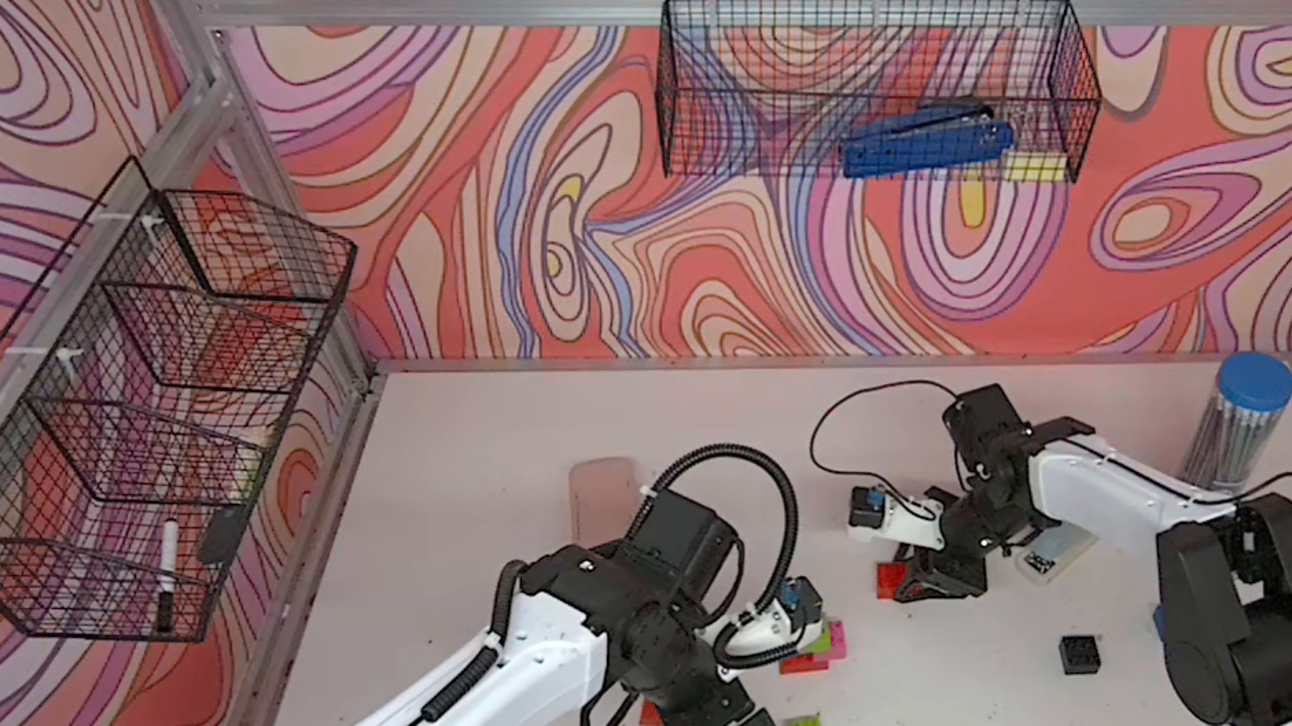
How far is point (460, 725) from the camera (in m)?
0.498
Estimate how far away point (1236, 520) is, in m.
0.646
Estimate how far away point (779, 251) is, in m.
1.155
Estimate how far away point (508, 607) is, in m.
0.560
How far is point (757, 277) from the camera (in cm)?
118.0
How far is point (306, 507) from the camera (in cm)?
115.1
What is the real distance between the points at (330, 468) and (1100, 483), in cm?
89.5
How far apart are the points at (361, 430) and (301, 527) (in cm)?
13.2
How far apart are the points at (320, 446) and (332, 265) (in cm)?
38.8
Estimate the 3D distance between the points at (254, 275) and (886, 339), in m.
0.698
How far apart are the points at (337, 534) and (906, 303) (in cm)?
69.0
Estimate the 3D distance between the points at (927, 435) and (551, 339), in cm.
53.9
